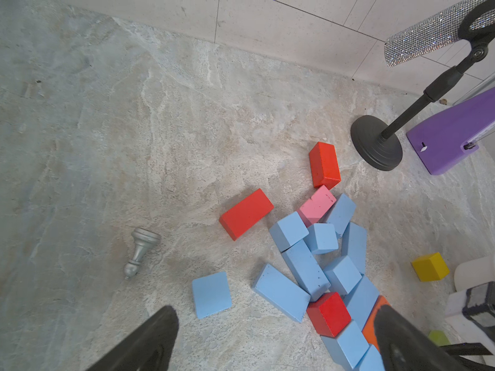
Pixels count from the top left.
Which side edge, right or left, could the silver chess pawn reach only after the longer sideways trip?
Right
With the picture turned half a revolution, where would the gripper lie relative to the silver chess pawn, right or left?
Left
